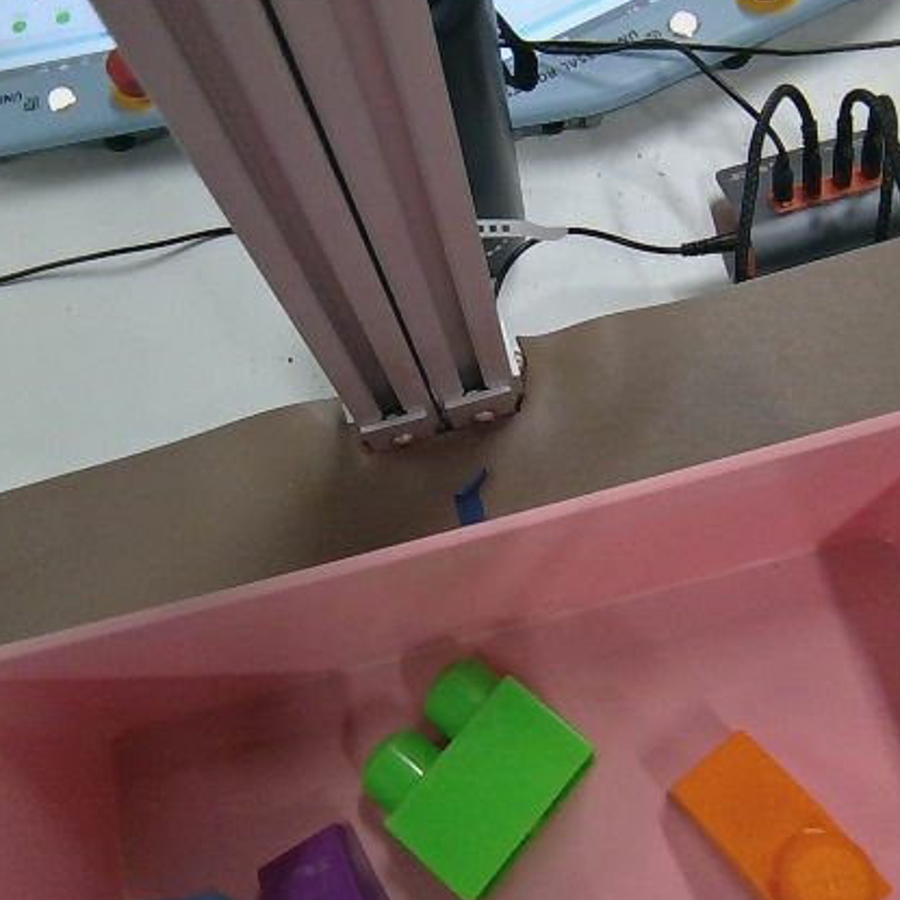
the green two-stud block at pixel column 478, row 779 broader than 4 in
Reply YES or NO. Answer: NO.
How far is the aluminium post at pixel column 391, row 254 from where the picture was taken (inches)? Answer: 11.3 in.
the depth at the orange block at pixel column 779, row 844 (inches)? Answer: 12.1 in.
what depth is the pink box at pixel column 456, row 551 at
Give it in inches. Answer: 11.5 in.
